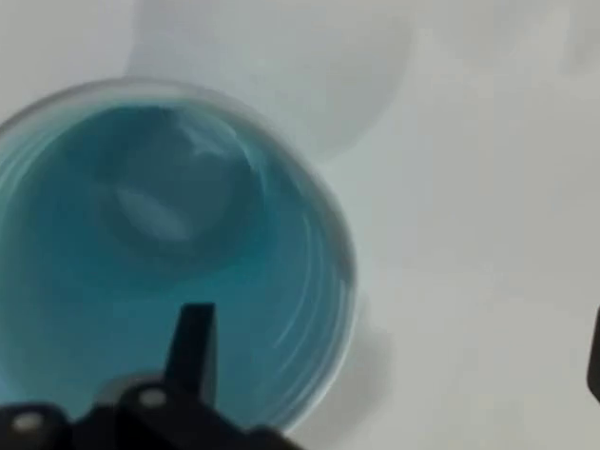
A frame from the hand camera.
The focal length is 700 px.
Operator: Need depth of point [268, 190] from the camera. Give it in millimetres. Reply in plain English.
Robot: The z-distance from the camera to point [268, 190] is 264 mm.
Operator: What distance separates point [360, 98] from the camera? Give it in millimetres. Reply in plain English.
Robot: Measured from the camera, point [360, 98] is 273 mm away.
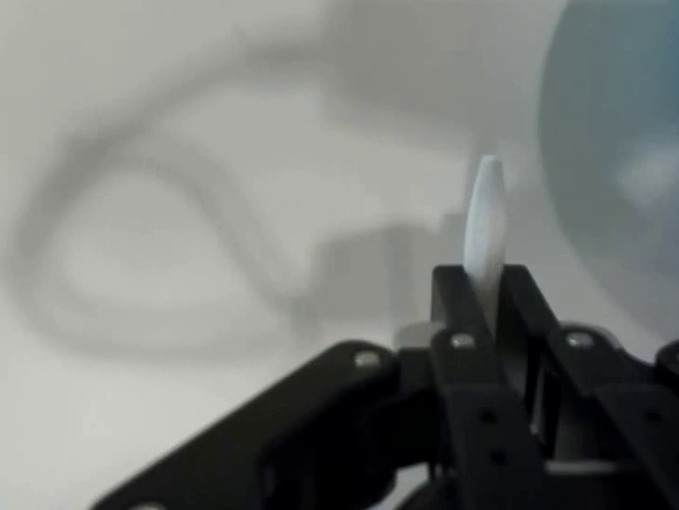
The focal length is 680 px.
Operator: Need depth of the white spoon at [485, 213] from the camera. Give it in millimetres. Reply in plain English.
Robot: The z-distance from the camera to the white spoon at [485, 213] is 166 mm.
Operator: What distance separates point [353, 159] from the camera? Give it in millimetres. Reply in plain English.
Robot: Measured from the camera, point [353, 159] is 237 mm away.
